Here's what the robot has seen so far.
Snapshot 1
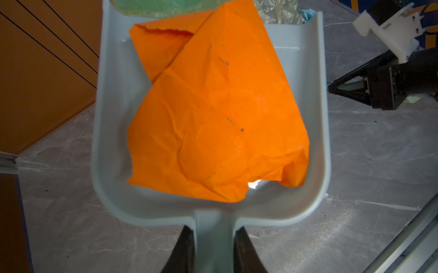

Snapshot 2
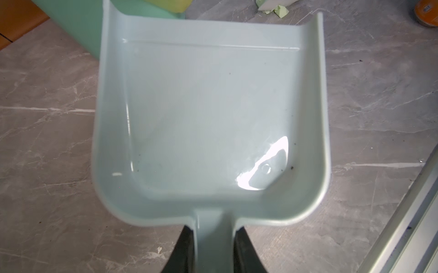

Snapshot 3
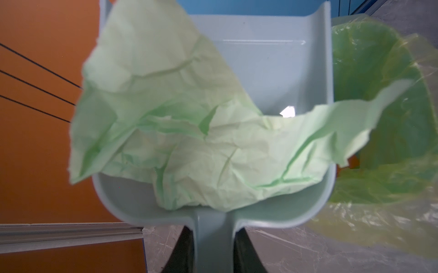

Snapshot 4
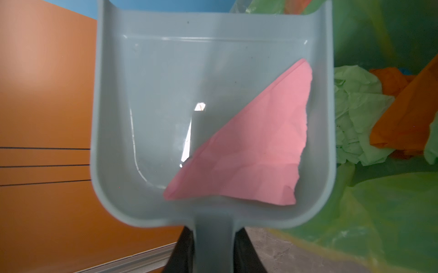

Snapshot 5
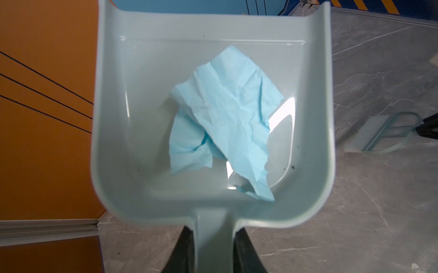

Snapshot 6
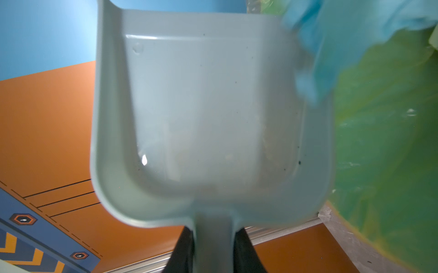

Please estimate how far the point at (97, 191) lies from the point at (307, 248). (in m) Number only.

0.690

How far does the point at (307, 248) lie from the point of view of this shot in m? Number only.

0.531

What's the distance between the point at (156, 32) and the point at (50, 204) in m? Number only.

0.475

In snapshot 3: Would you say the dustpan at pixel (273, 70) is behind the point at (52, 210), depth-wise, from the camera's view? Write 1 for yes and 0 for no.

0

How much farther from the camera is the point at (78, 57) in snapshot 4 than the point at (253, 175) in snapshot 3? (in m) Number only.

0.159

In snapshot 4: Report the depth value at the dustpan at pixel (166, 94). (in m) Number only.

0.095

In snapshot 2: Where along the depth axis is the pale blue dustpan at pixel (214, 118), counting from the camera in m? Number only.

0.097

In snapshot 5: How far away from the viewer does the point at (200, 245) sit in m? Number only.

0.072

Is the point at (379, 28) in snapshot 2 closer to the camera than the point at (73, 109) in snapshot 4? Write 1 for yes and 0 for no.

0

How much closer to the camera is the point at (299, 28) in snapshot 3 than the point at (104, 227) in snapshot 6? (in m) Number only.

0.334

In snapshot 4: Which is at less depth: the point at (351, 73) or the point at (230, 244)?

point at (230, 244)

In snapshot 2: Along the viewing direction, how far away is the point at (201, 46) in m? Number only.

0.095

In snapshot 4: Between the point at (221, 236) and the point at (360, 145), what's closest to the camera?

point at (221, 236)

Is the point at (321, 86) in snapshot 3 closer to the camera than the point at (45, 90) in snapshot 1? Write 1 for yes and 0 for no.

1

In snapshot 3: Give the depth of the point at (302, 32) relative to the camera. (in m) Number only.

0.091

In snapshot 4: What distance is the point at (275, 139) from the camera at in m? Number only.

0.096

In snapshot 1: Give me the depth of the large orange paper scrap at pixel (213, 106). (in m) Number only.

0.070

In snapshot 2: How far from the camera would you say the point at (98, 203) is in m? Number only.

0.235

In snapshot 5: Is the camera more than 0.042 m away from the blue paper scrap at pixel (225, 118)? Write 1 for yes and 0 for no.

1

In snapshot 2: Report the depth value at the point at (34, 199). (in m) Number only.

0.240

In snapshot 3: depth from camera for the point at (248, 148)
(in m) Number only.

0.064

